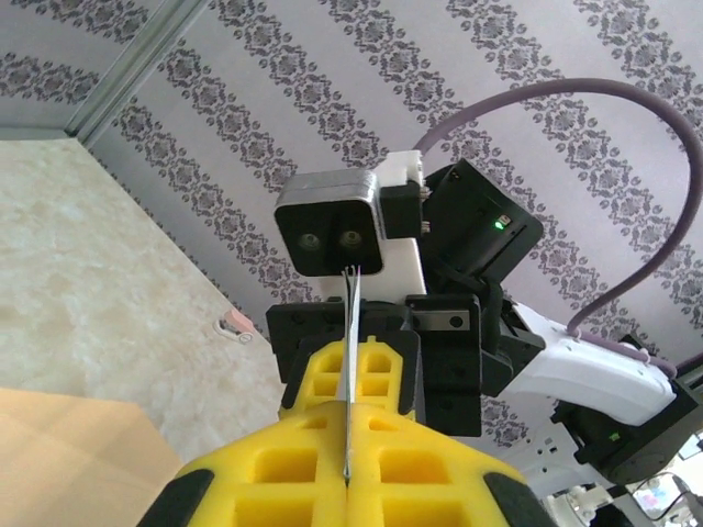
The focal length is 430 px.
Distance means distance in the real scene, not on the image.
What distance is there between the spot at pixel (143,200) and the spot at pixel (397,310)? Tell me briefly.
Somewhere around 29.0 inches.
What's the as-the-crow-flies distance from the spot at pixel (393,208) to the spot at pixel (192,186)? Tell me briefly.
approx 27.0 inches
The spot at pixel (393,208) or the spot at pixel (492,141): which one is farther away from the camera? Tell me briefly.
The spot at pixel (492,141).
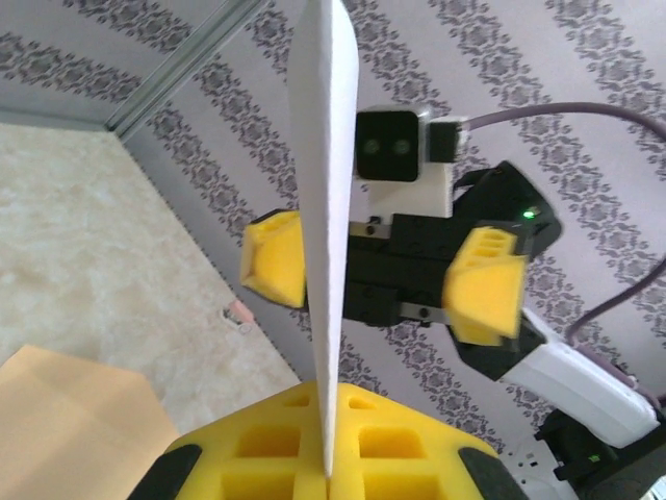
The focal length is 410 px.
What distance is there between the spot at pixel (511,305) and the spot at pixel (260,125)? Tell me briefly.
Somewhere around 27.0 inches.
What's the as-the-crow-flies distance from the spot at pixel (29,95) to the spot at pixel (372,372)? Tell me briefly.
approx 29.4 inches
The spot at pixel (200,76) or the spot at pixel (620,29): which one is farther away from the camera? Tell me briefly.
The spot at pixel (200,76).
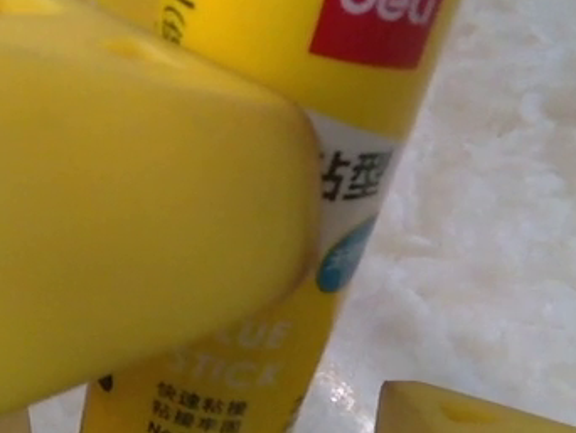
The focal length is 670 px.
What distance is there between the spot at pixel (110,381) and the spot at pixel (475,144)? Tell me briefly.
Somewhere around 17.3 inches.
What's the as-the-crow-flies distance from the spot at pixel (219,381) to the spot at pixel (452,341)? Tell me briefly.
approx 14.7 inches
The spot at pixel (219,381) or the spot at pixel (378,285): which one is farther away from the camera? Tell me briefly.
The spot at pixel (378,285).
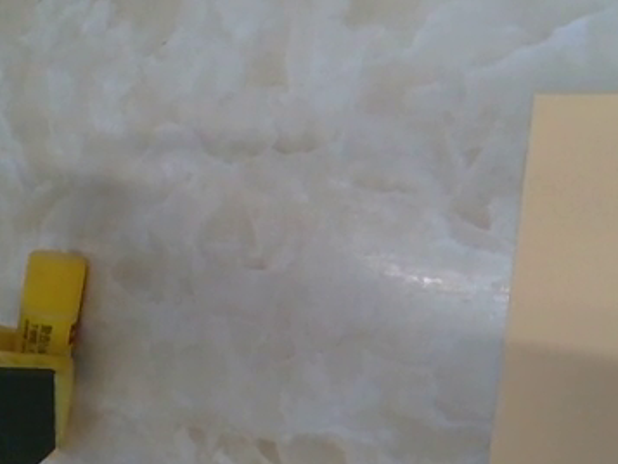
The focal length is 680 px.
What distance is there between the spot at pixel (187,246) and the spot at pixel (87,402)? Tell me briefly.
Somewhere around 3.8 inches.
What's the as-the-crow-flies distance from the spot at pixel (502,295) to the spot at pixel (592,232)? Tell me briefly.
approx 1.2 inches
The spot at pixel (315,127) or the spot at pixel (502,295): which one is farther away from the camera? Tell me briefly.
The spot at pixel (315,127).
